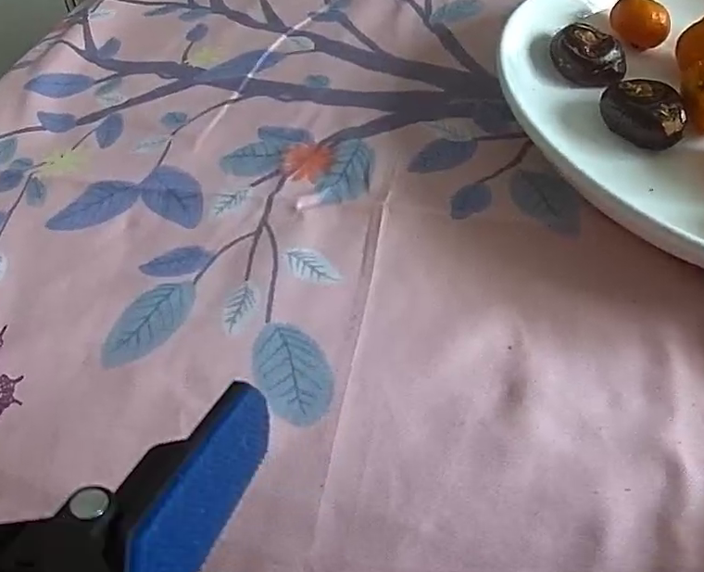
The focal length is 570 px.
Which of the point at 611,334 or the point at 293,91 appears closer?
the point at 611,334

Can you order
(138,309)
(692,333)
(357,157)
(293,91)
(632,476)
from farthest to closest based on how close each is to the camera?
(293,91) → (357,157) → (138,309) → (692,333) → (632,476)

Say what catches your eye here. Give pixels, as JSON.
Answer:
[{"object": "white plate", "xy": [679, 210]}]

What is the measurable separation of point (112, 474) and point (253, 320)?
0.263 feet

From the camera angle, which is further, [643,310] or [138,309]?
[138,309]

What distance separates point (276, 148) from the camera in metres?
0.27

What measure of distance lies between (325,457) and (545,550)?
0.246 ft

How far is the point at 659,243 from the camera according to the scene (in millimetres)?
189

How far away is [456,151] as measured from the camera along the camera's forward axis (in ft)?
0.85

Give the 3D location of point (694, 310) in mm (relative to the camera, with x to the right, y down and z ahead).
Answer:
(133, 12, 195)

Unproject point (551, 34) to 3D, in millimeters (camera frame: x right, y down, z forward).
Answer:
(107, -141, 282)

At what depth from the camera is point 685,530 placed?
14.9 cm

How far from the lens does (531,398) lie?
0.19m

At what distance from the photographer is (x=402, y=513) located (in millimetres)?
169

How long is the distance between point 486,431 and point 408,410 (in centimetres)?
2.7

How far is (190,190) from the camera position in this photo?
0.26m

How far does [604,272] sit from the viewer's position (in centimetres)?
21.0

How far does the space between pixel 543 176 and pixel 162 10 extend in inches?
12.76
